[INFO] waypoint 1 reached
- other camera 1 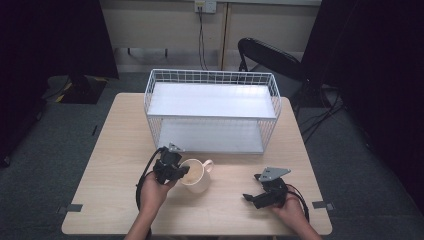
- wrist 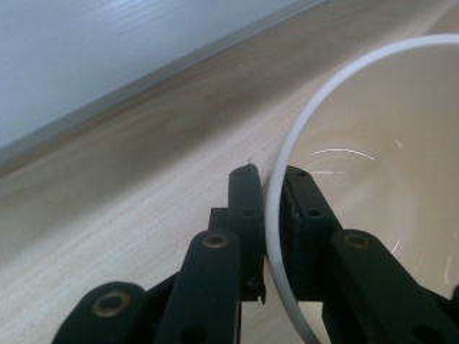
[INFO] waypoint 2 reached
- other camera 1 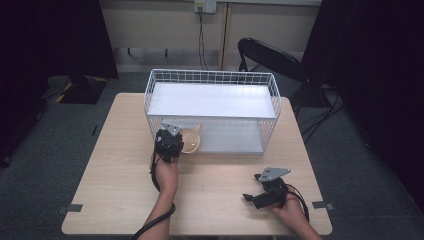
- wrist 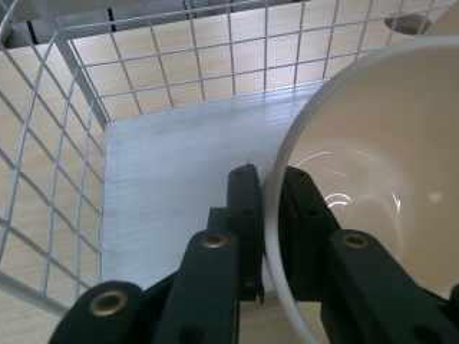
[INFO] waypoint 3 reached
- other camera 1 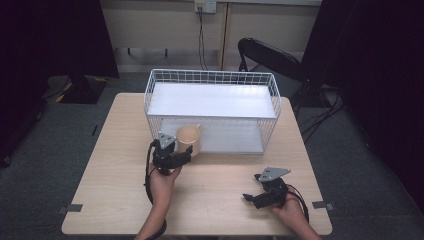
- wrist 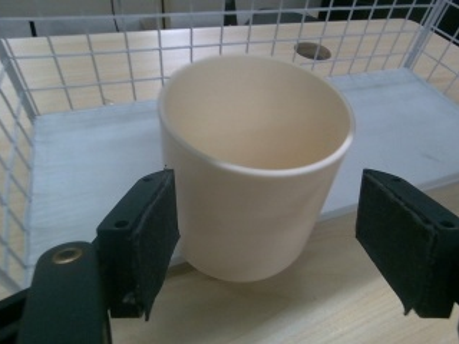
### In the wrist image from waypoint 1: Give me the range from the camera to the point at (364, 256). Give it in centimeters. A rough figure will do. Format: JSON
{"estimate_cm": 6}

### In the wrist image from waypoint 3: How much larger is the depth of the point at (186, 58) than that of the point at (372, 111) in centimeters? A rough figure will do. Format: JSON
{"estimate_cm": 5}

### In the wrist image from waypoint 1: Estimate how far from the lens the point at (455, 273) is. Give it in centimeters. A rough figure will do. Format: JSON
{"estimate_cm": 15}

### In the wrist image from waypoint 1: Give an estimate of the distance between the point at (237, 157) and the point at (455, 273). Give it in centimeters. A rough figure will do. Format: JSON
{"estimate_cm": 12}

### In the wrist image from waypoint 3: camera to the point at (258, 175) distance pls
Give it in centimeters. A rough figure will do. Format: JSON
{"estimate_cm": 9}

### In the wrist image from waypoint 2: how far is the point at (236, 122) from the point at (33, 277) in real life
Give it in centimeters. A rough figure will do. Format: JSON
{"estimate_cm": 16}

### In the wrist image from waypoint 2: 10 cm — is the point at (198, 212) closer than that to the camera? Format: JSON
{"estimate": false}

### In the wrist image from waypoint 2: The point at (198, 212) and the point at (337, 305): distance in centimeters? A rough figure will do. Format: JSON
{"estimate_cm": 13}

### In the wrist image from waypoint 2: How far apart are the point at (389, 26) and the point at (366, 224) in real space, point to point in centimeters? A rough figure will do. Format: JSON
{"estimate_cm": 25}

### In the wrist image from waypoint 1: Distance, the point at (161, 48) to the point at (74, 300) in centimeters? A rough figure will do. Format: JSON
{"estimate_cm": 14}

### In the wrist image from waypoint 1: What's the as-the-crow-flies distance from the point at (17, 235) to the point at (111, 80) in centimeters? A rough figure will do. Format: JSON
{"estimate_cm": 9}

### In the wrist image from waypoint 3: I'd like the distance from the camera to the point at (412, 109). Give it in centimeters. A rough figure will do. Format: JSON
{"estimate_cm": 30}

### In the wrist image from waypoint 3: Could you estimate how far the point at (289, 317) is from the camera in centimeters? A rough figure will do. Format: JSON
{"estimate_cm": 18}

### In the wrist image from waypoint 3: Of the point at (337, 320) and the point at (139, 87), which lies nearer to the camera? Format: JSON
{"estimate": "point at (337, 320)"}

